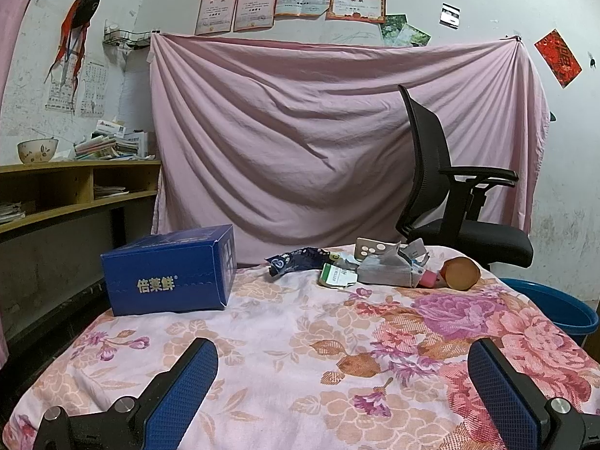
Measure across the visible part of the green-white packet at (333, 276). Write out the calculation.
Real size: about 4.8 cm
Opposite edges: (321, 272), (354, 284)
Size in the image = sqrt((354 - 321)^2 + (284 - 272)^2) = 35 px
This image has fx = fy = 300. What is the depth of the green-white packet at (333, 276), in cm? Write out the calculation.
Depth = focal length * real size / size in the image = 300 * 4.8 / 35 = 41.1 cm
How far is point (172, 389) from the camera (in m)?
0.074
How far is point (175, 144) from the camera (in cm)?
108.9
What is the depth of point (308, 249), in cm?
44.1
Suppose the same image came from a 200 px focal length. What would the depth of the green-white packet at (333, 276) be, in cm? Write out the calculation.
Depth = focal length * real size / size in the image = 200 * 4.8 / 35 = 27.4 cm
